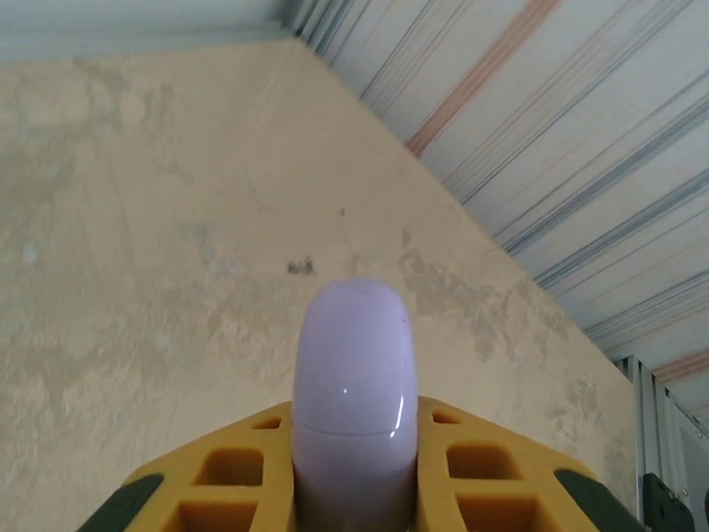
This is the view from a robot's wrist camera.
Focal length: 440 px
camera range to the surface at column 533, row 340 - 54.1 centimetres
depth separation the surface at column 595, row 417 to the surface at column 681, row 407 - 14.9 centimetres
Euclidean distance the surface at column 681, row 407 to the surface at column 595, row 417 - 26.9 centimetres
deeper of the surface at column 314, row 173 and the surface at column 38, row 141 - the surface at column 314, row 173
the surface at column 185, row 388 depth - 27.8 centimetres
